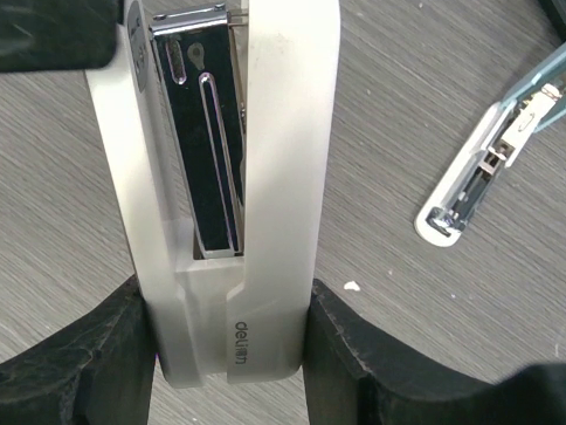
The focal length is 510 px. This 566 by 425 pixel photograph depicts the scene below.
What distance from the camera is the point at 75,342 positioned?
89 millimetres

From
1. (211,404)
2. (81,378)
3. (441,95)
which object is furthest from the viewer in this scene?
(441,95)

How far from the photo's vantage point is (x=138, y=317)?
112 mm

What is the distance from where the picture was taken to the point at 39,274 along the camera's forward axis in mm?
325

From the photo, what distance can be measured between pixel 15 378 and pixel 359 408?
0.05 m

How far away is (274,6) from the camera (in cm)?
8.4

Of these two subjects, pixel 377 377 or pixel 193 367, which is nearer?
pixel 377 377

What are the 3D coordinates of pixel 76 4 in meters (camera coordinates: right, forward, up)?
(-0.030, 0.071, 0.030)

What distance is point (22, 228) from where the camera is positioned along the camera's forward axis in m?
0.33

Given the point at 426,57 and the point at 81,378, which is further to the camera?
the point at 426,57

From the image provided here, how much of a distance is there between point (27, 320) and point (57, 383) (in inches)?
11.55

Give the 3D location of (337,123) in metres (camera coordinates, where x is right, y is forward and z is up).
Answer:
(0.036, 0.347, 0.060)

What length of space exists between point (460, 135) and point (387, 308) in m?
0.13

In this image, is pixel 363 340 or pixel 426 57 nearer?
pixel 363 340

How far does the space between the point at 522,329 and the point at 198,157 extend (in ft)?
1.03

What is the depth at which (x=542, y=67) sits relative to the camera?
30.7 centimetres

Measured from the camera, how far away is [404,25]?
0.35 m

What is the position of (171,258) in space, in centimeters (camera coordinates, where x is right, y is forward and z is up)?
(-2.4, 10.8, -1.0)

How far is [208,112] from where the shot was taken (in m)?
0.10

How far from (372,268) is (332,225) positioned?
0.04 m

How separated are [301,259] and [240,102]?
3.5cm

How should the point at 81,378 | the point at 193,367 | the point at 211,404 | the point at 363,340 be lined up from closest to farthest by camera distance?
the point at 81,378 < the point at 363,340 < the point at 193,367 < the point at 211,404

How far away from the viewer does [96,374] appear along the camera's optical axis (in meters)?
0.08
